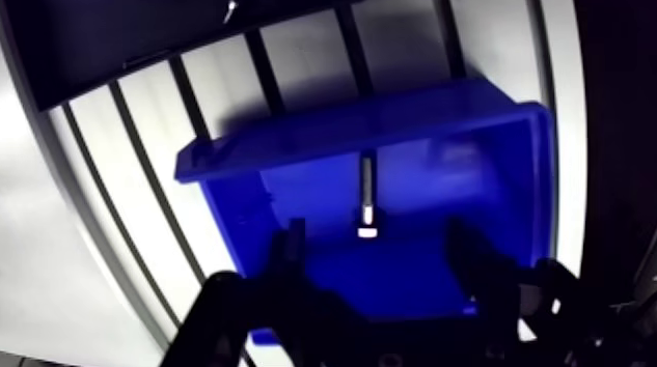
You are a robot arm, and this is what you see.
Of the spot at column 495, row 47 and the spot at column 482, row 196, the one in front from the camera's view is the spot at column 495, row 47.
Comparing how far the blue bin @ column 357, row 124 and the spot at column 171, row 119 are from the camera, the nearer is the blue bin @ column 357, row 124.
The camera sees the spot at column 264, row 206 at a depth of 237 mm.
The camera sees the spot at column 117, row 74 at a depth of 197 mm.
Along the camera's viewing axis, the spot at column 56, row 10 is 196 mm out.
